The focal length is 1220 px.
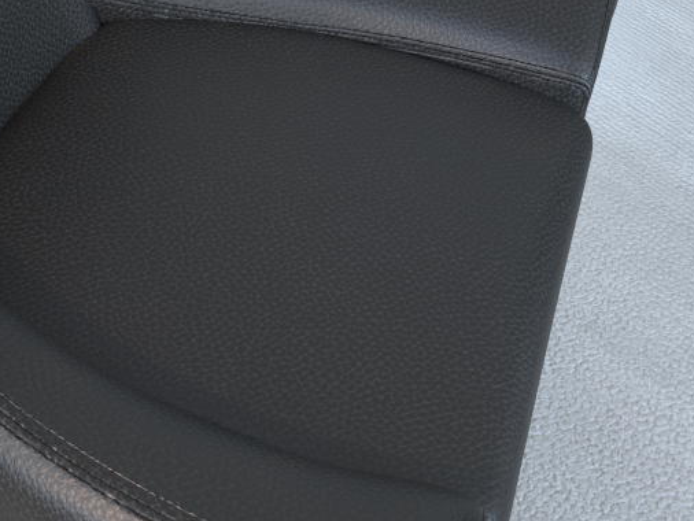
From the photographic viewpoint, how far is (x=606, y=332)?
4.94ft

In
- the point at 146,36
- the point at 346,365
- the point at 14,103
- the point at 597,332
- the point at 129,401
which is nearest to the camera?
the point at 129,401

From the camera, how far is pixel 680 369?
1.48 metres

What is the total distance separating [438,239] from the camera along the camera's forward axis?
42.0 inches

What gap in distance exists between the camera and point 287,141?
113 cm

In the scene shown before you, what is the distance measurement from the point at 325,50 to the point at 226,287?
0.34m

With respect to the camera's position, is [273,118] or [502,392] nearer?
[502,392]

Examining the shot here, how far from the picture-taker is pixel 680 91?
187 centimetres

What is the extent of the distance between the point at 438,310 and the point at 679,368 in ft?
1.88

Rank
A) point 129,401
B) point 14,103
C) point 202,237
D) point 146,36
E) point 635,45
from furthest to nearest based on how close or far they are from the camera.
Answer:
point 635,45
point 146,36
point 14,103
point 202,237
point 129,401

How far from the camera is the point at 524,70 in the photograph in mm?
1230

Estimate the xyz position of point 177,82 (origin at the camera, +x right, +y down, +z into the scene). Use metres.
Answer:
(-0.17, -0.17, 1.18)

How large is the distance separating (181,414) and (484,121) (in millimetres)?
471

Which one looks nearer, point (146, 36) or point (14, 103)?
point (14, 103)

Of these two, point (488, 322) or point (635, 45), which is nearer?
point (488, 322)

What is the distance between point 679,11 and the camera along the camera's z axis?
201cm

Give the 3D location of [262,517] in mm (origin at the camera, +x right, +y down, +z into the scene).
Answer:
(-54, 163, 797)

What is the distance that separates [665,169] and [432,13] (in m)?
0.62

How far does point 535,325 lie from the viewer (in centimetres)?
104

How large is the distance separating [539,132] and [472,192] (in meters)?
0.13

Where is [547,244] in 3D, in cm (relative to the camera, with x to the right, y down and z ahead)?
(18, -1, 110)

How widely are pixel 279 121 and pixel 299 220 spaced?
0.13 metres

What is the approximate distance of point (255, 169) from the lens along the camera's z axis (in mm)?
1100
